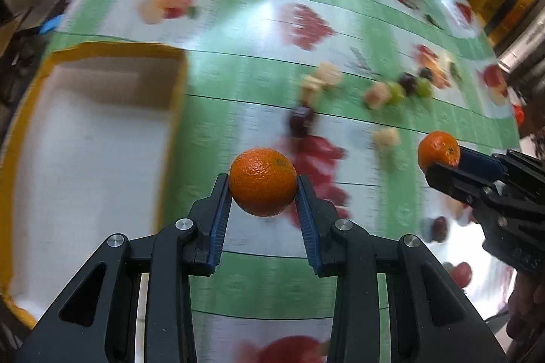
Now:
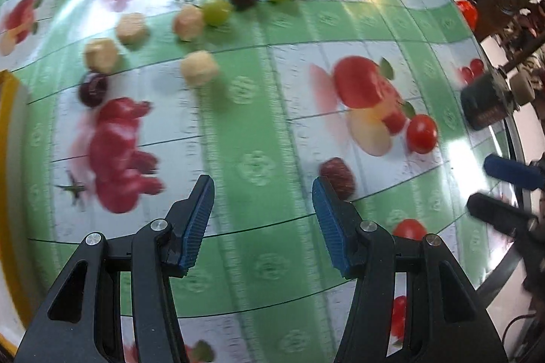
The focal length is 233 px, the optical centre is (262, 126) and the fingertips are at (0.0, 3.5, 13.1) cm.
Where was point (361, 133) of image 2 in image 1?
[452, 204]
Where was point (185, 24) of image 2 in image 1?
[378, 98]
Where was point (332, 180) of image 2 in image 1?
[440, 229]
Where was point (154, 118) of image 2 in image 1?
[348, 163]
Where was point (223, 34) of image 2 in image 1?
[392, 113]
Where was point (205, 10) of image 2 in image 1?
[391, 92]
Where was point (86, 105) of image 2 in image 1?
[290, 132]
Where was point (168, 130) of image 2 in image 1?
[357, 176]
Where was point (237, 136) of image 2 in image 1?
[397, 191]
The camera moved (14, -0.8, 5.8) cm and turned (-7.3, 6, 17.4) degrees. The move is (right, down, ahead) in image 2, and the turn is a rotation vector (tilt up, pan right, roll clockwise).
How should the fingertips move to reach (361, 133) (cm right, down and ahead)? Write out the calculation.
Match in image 1: (452, 204)
Lens distortion: too large to triangulate
Estimated depth ≈ 16.9 cm
Right of the camera ≈ 7.7 cm
Down from the camera ≈ 0.5 cm
From the fingertips = (right, down, depth) - fingertips = (7.7, 0.5, 16.9) - (0.0, 3.5, 13.1) = (7.7, -3.0, 3.8) cm
Would closing now pinch that exact spot? no
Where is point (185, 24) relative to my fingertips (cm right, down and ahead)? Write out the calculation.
Match in image 1: (378, 98)
Lens distortion: too large to triangulate
Estimated depth ≈ 16.3 cm
Right of the camera ≈ -6.0 cm
Down from the camera ≈ -8.0 cm
From the fingertips = (right, down, depth) - fingertips = (-6.0, -8.0, 16.3) - (0.0, 3.5, 13.1) = (-6.0, -11.5, 3.2) cm
Would closing now pinch that exact spot? no
